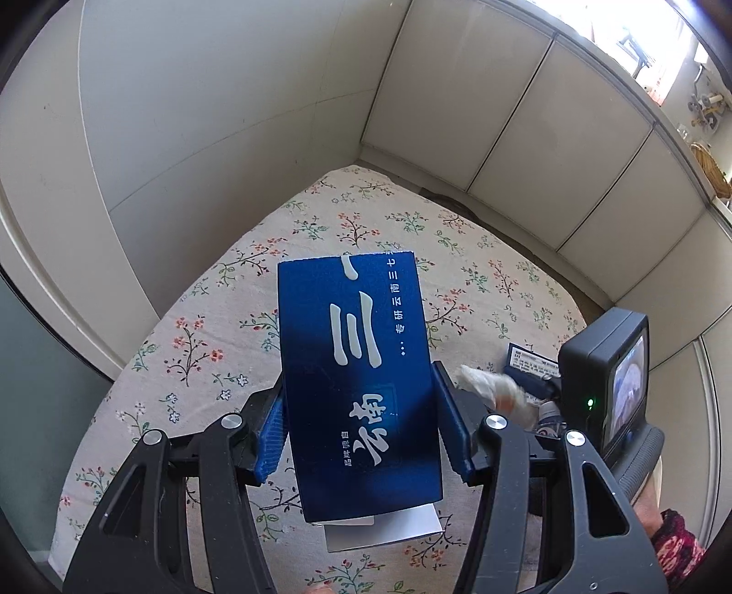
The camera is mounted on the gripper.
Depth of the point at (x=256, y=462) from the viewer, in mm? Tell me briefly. It's roughly 63 mm from the lens.
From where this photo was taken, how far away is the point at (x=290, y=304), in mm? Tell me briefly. Its depth is about 100 mm.
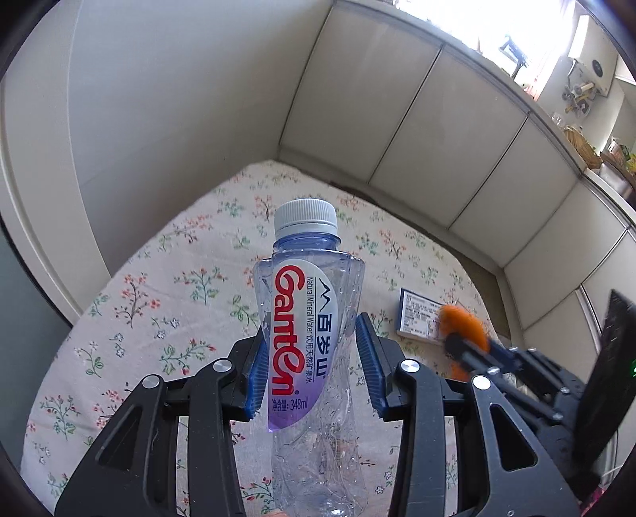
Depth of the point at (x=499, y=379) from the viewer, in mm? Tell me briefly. It's roughly 110 mm from the lens.
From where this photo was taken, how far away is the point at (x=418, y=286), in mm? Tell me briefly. Its depth is about 339 mm.
